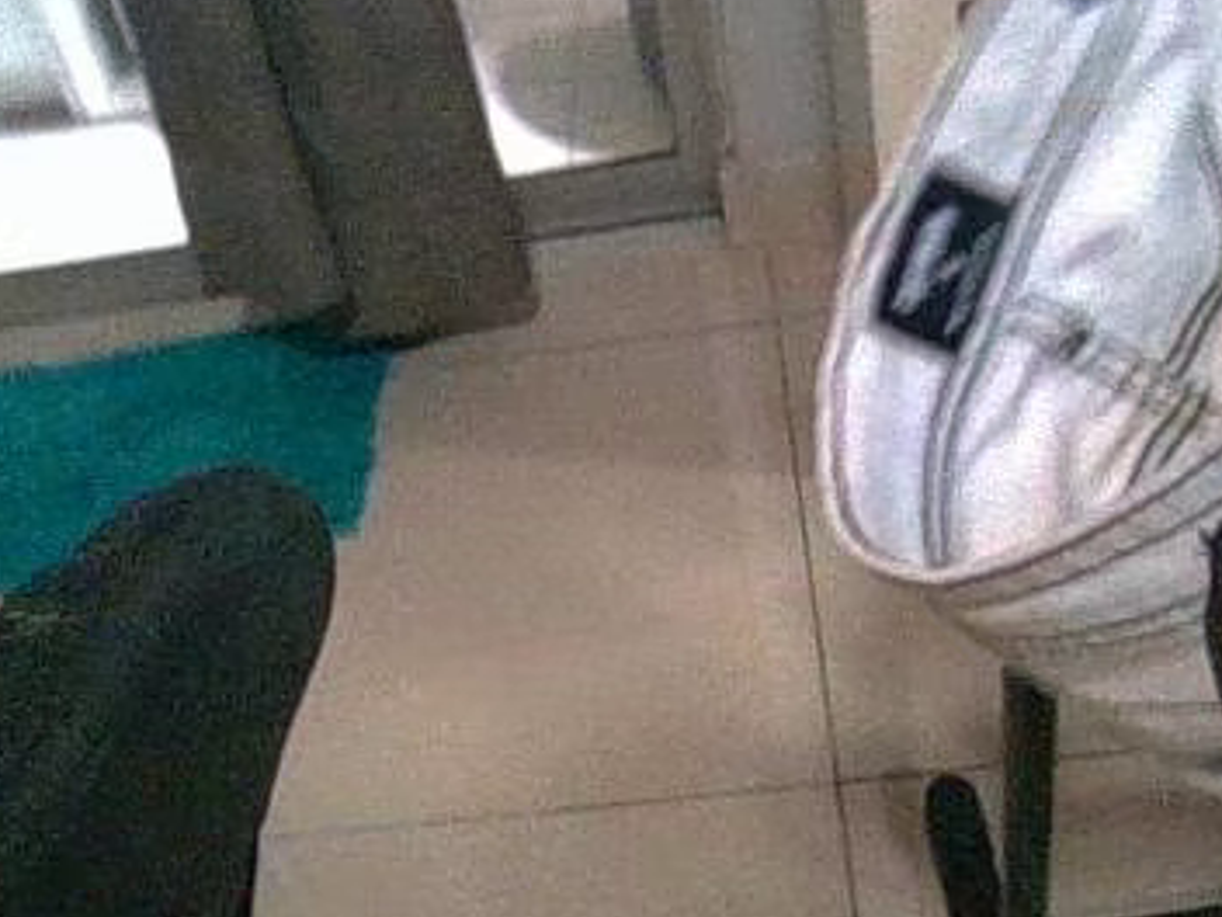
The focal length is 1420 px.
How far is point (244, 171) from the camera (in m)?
1.14
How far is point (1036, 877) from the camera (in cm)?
65.9
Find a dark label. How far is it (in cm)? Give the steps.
Pixel: (956, 227)
Opposite edges: (916, 335), (970, 189)
Apparent size = √((970 - 916)² + (335 - 189)²) = 156 px
Real size ≈ 3.2 cm
Depth = focal length × real size / apparent size = 1420 × 3.2 / 156 = 29.1 cm
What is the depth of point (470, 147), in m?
1.18
